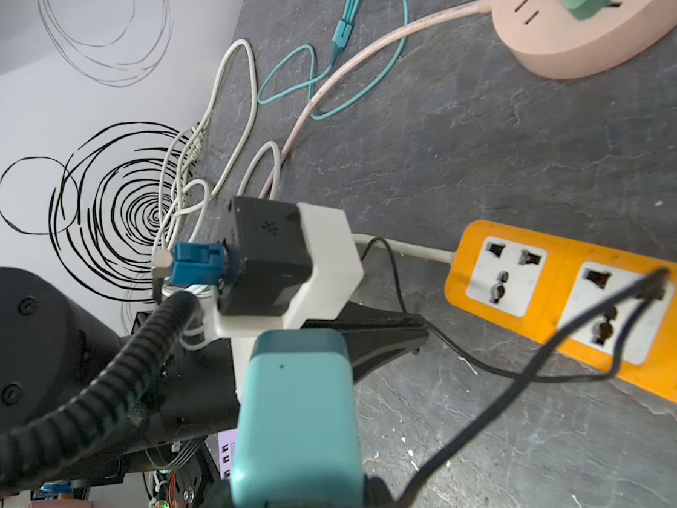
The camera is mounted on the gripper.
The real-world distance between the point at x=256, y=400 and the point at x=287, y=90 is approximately 0.466 m.
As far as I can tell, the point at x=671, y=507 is 0.185 m from the camera.
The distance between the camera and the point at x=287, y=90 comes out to 0.497 m.
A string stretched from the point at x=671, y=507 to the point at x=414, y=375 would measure 0.138 m.
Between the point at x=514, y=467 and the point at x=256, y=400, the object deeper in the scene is the point at x=514, y=467.
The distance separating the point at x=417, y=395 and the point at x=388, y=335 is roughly 0.085 m.
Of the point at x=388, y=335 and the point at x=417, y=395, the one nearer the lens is the point at x=388, y=335.
